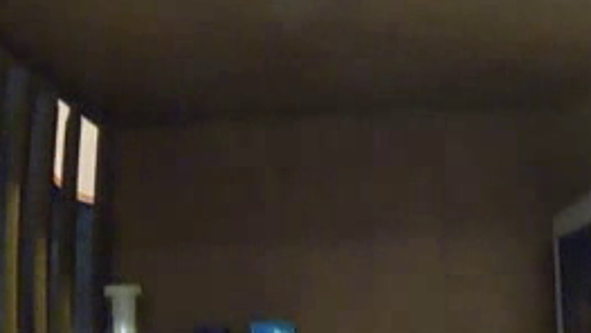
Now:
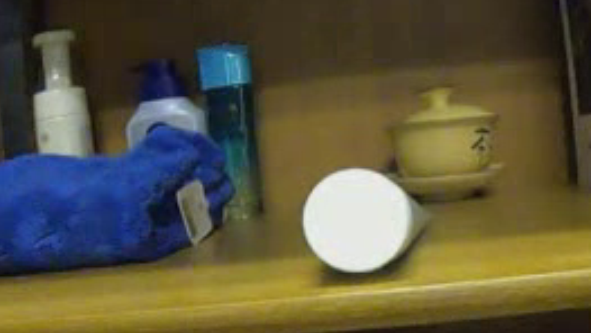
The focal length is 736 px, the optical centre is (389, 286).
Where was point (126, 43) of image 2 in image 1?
[181, 293]
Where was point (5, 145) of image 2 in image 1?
out of view
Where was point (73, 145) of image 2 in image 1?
out of view
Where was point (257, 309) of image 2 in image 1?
out of view
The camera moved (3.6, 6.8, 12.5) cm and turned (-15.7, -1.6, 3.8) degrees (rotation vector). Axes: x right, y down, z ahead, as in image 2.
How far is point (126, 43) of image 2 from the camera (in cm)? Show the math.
In image 1: (181, 293)
Lens distortion: too large to triangulate
Estimated depth: about 57.6 cm
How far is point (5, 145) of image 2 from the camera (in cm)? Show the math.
In image 1: out of view, so can't triangulate
Estimated depth: about 50.8 cm
